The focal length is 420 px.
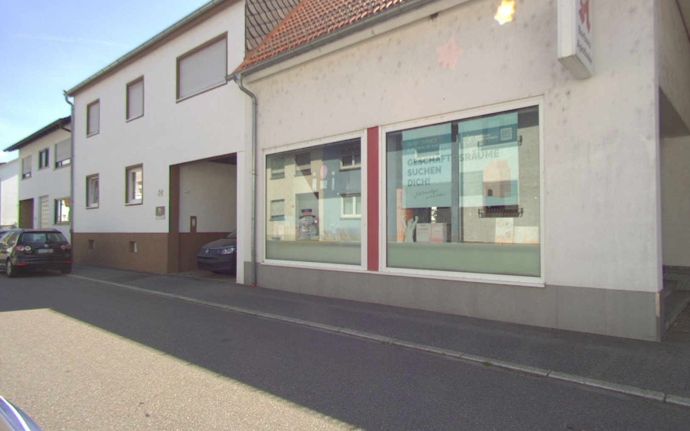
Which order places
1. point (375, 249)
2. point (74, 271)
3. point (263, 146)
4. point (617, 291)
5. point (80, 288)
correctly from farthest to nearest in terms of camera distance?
point (74, 271) > point (80, 288) > point (263, 146) > point (375, 249) > point (617, 291)

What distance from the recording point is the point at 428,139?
290 inches

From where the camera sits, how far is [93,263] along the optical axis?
17.4 meters

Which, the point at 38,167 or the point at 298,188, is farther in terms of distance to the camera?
the point at 38,167

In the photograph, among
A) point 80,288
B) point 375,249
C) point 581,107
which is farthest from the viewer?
point 80,288

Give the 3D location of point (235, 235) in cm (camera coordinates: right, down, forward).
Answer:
(-347, 64, 1354)

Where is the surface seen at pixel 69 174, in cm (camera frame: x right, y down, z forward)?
(-1317, -191, 2059)

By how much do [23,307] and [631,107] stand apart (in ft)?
35.6

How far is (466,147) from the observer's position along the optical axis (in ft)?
22.6

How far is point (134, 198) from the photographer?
15.8 m

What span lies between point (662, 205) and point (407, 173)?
387 cm

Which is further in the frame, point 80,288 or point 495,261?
point 80,288

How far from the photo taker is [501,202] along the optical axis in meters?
6.52

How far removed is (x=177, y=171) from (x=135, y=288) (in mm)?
3959

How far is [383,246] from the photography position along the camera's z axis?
7906 millimetres

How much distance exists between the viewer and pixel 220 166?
1494 cm

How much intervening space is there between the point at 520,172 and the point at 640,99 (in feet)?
5.69

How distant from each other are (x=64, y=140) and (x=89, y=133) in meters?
4.26

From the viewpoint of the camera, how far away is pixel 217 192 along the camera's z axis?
48.7 feet

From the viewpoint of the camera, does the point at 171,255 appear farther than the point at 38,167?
No

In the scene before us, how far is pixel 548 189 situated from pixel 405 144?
2669 millimetres

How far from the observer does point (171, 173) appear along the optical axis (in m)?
13.5

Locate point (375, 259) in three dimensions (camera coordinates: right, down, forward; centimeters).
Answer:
(59, 81, 798)
